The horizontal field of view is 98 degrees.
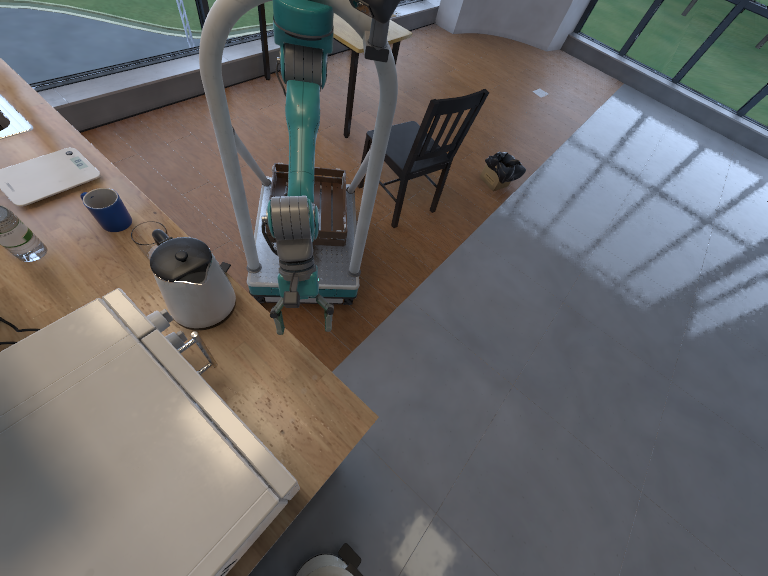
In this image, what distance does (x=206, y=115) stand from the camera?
2691 millimetres

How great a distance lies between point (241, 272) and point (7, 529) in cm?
167.8

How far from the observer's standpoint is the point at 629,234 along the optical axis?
9.548ft

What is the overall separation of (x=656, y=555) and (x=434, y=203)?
7.557 feet

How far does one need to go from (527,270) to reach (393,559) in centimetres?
192.0

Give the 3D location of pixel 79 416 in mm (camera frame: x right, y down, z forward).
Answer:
(-436, 184, 481)

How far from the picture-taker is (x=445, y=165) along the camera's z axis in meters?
2.259

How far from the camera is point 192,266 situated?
0.715 m

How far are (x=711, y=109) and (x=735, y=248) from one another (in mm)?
2541

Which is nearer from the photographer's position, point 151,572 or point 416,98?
point 151,572

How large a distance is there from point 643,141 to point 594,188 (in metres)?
1.463

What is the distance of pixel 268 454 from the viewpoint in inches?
19.78

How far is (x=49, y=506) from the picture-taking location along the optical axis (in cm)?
42.5

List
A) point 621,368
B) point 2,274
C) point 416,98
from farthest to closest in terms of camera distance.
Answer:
point 416,98
point 621,368
point 2,274

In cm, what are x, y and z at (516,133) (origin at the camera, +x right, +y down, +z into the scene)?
(136.2, -158.9, 346.1)

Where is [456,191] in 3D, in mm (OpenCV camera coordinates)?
(598, -796, 2777)

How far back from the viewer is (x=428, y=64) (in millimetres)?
3921

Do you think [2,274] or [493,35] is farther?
[493,35]

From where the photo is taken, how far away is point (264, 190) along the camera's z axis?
80.79 inches

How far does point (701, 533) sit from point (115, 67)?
4.612 m

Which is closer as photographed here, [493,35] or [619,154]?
[619,154]

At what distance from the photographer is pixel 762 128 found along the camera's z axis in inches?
169.38

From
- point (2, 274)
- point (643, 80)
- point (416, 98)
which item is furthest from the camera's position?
point (643, 80)
